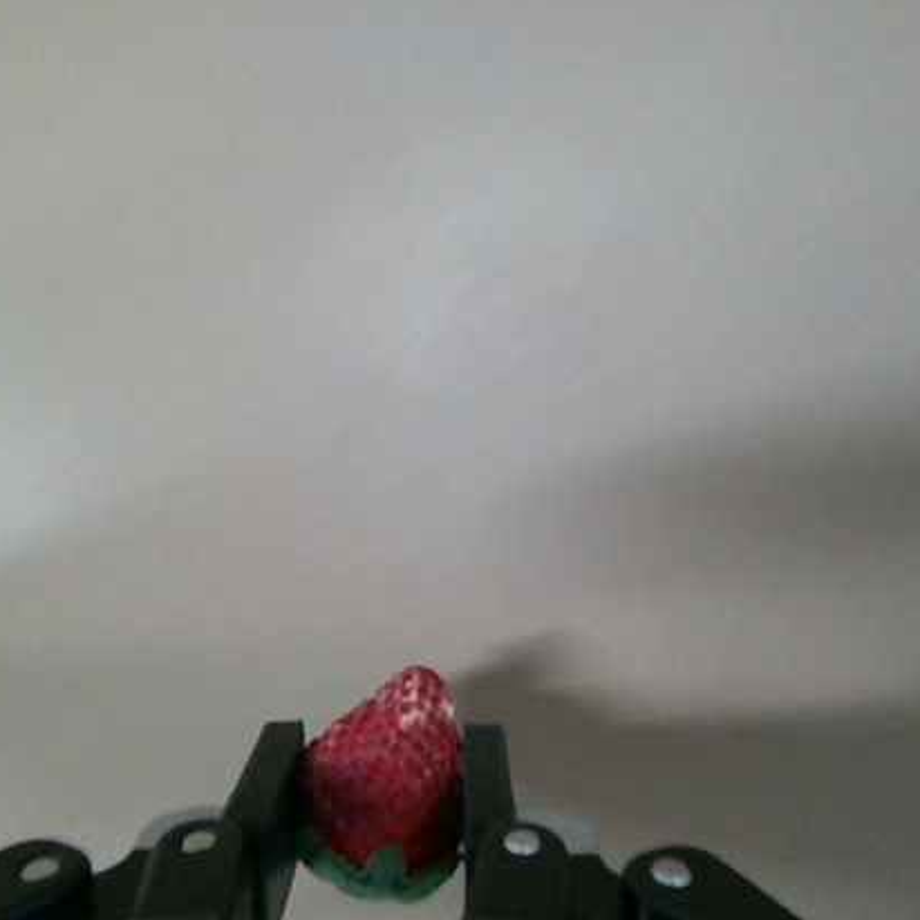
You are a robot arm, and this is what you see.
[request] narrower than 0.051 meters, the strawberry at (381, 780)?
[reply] Yes.
